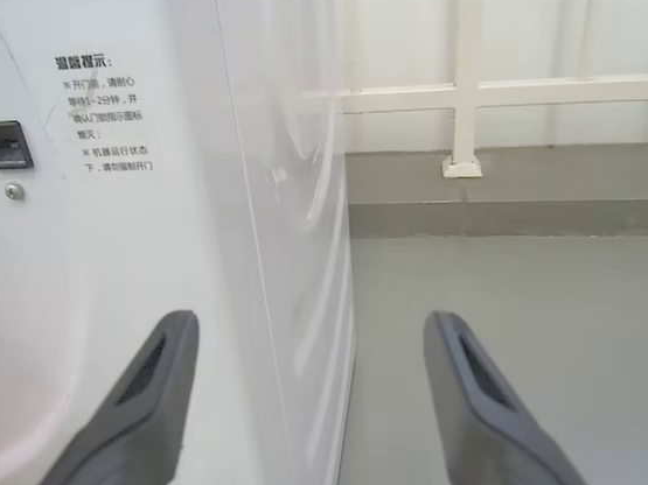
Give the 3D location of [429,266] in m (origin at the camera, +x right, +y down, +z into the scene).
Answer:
(0.186, 0.044, 1.041)

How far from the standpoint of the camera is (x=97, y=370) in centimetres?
28.9

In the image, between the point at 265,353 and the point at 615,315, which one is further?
the point at 615,315

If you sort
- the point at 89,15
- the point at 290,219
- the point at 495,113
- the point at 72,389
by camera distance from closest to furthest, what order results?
the point at 89,15 < the point at 72,389 < the point at 290,219 < the point at 495,113

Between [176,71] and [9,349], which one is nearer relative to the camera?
[176,71]

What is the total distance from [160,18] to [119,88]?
31mm

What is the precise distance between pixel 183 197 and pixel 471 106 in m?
1.044

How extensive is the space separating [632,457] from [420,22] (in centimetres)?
90.2

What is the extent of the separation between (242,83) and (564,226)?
950mm

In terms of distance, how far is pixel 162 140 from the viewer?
0.737 ft

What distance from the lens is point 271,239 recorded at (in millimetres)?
335

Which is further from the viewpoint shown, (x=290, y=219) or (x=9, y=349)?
(x=290, y=219)

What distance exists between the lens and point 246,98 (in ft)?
0.942

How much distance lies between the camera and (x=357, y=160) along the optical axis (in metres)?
1.330

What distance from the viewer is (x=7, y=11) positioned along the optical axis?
0.207 metres

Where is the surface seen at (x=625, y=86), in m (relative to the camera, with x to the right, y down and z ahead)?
(0.566, -0.294, 1.125)

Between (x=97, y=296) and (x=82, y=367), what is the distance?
0.167 ft

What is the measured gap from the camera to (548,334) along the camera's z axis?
85.4cm

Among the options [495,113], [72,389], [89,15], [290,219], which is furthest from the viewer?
[495,113]

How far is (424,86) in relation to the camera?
47.44 inches

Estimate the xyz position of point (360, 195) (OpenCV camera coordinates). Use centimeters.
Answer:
(6.8, -9.4, 116.3)

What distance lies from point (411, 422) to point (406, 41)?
82.4cm

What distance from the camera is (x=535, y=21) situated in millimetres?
1188
